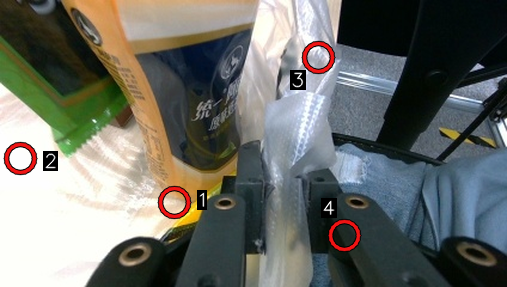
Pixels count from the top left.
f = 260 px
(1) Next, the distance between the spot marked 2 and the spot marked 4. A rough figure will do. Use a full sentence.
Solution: The spot marked 2 and the spot marked 4 are 20 cm apart.
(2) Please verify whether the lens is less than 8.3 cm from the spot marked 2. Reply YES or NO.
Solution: NO
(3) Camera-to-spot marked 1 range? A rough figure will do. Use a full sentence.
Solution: From the look of it, the spot marked 1 is 16 cm from the camera.
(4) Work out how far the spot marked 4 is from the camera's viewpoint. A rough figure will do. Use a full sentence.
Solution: The spot marked 4 is at a depth of 6 cm.
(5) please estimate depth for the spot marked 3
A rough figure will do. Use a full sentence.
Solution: From the lens, the spot marked 3 is about 9 cm away.
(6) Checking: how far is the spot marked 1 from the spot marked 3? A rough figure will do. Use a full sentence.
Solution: Going straight from the spot marked 1 to the spot marked 3 covers 12 cm.
